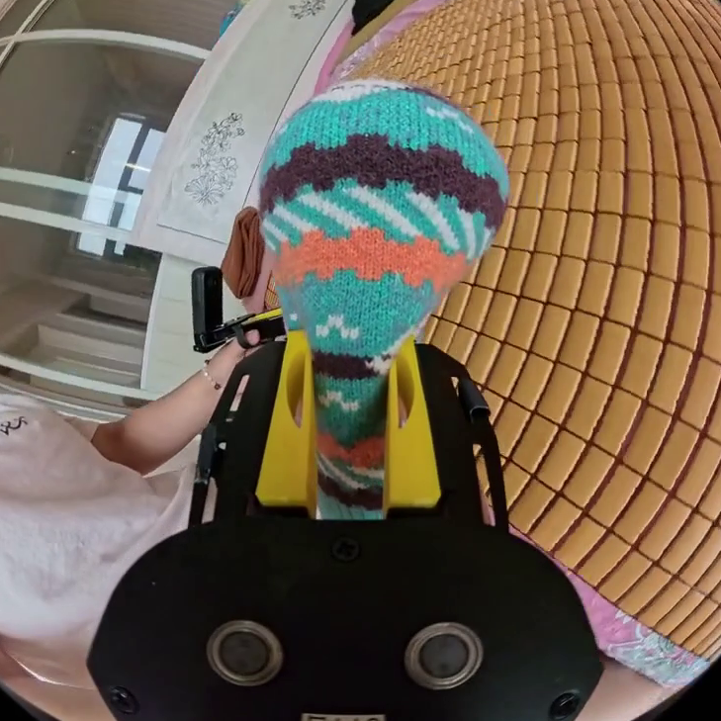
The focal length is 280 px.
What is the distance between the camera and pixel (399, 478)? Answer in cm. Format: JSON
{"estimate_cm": 6.7}
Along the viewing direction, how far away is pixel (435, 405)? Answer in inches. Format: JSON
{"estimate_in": 3.3}
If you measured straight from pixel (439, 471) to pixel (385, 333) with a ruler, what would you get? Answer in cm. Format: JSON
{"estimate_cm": 4.4}
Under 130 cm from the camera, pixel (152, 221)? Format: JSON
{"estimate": true}
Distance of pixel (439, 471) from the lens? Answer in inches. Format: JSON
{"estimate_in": 2.7}
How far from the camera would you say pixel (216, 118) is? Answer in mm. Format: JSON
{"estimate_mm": 701}
